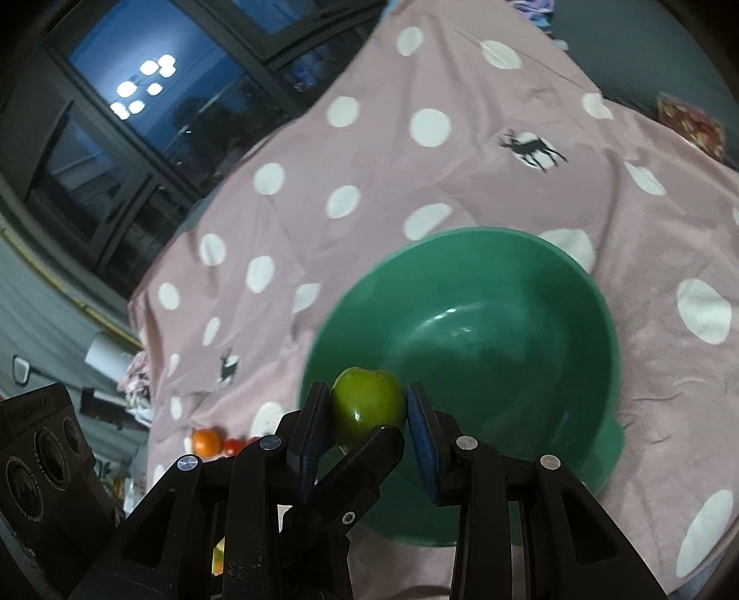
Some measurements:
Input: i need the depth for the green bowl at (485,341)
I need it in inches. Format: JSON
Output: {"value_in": 8.5}
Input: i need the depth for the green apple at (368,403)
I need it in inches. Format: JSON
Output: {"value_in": 4.2}
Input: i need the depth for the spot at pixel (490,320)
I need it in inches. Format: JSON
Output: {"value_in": 8.6}
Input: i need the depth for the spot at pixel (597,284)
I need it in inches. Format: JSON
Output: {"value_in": 7.2}
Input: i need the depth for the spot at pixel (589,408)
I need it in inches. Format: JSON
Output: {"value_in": 4.4}
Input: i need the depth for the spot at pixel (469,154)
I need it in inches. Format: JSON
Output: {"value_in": 14.0}
